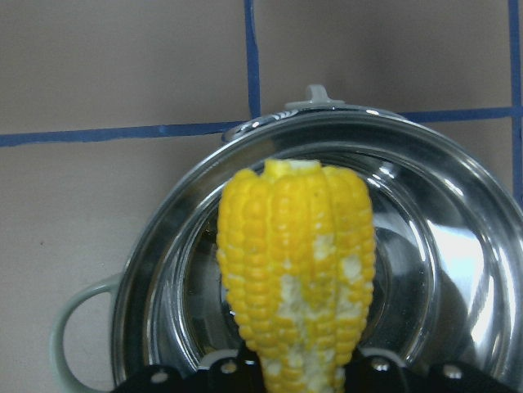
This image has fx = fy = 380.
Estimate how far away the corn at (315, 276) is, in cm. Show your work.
Real size ~ 5.1 cm
Edges: (222, 276), (373, 276)
Size in the image = 373 - 222 = 151 px
Distance from the camera = focal length * real size / size in the image = 380 * 5.1 / 151 = 12.8 cm
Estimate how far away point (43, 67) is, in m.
0.30
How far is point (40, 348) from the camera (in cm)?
31.3
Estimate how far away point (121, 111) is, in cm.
30.6
